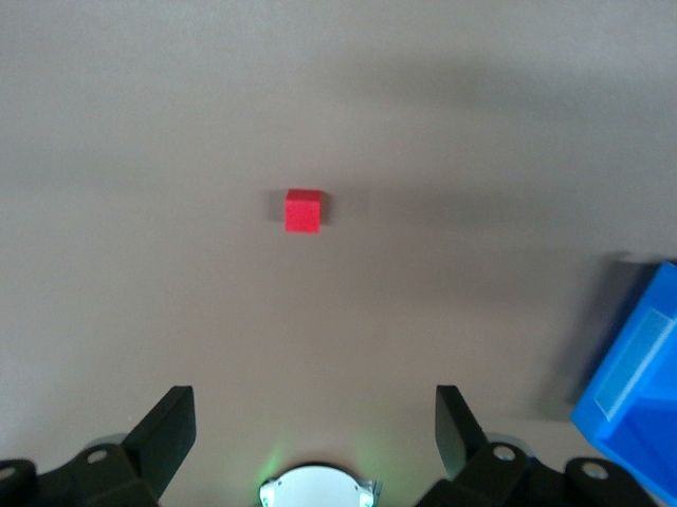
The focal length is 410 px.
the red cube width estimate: 0.035 metres
